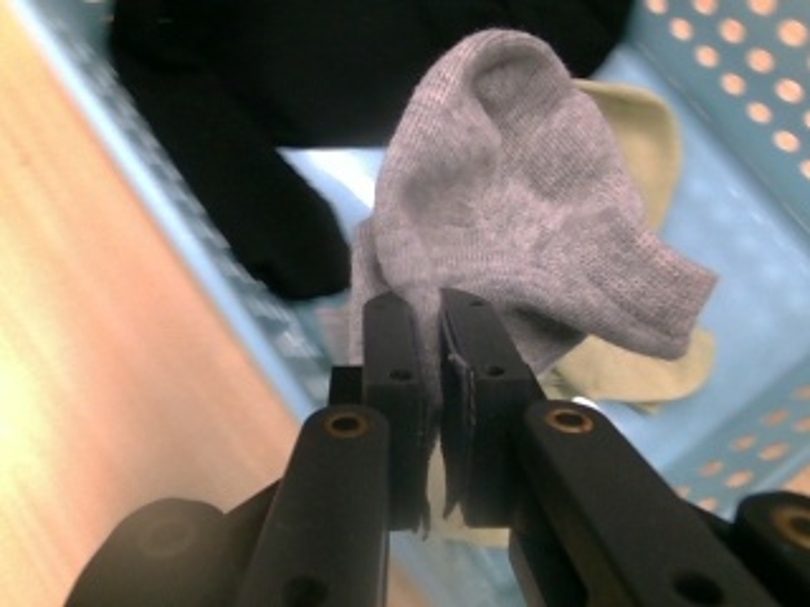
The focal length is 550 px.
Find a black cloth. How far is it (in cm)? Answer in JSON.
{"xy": [254, 77], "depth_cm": 23.9}
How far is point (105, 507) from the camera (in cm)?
22.7
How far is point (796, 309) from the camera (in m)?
0.22
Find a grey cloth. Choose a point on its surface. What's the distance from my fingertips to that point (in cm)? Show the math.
Where the fingertips would meet: pixel (417, 335), depth: about 11.2 cm
Grey cloth: pixel (507, 218), depth: about 14.6 cm
Forward = object depth - fingertip depth = 14.6 - 11.2 = 3.4 cm
Right of the fingertips: about 2.7 cm
Down from the fingertips: about -2.9 cm
Total distance = sqrt(forward^2 + right^2 + down^2) = sqrt(3.4^2 + 2.7^2 + (-2.9)^2) = 5.2 cm
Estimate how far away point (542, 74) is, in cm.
13.5
